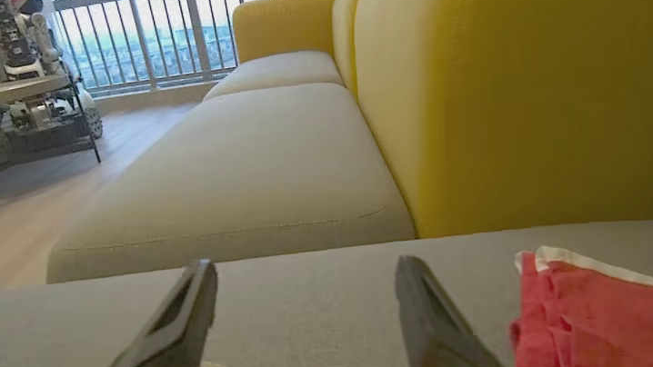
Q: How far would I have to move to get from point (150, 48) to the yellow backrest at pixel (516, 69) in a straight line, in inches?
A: 149.6 inches
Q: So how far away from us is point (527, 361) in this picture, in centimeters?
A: 25.1 centimeters
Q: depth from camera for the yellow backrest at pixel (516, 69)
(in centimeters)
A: 51.9 centimeters
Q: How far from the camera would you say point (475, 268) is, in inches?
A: 15.9 inches
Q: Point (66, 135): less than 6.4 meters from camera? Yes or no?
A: yes
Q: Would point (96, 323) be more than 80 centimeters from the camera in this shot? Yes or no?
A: no
